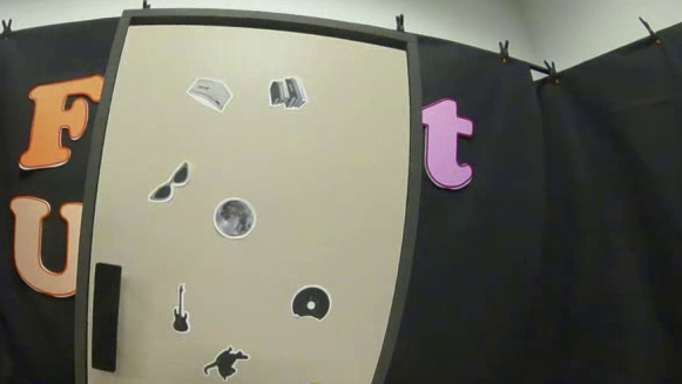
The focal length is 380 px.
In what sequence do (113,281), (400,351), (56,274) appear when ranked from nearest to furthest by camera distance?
(113,281)
(56,274)
(400,351)

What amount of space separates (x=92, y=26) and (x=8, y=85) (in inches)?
12.07

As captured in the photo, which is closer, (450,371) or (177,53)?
(177,53)

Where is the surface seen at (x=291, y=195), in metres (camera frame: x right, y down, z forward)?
(-0.041, 0.003, 0.322)

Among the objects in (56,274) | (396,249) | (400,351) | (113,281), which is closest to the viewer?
(113,281)

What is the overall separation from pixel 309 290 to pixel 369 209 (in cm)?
9.4

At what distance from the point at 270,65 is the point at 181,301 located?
0.835 ft

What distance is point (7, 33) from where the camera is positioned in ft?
2.46

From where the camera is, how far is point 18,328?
2.177 ft

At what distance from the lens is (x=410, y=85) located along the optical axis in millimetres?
364

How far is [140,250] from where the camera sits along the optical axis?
28.7 cm

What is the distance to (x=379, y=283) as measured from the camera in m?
0.33

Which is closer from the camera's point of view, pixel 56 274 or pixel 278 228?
pixel 278 228

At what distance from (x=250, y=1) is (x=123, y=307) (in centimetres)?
114.0

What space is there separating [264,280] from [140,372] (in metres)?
0.15

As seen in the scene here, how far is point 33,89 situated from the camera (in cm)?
74.4

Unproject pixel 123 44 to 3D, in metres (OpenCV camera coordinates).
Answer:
(-0.195, -0.175, 0.307)

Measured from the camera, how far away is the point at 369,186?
1.107 ft

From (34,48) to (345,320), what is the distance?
1127 millimetres

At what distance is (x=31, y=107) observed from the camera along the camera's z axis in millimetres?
742

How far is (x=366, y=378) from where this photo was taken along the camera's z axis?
1.044ft

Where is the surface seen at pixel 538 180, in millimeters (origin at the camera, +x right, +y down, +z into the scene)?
(577, -55, 1003)

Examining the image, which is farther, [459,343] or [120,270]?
[459,343]
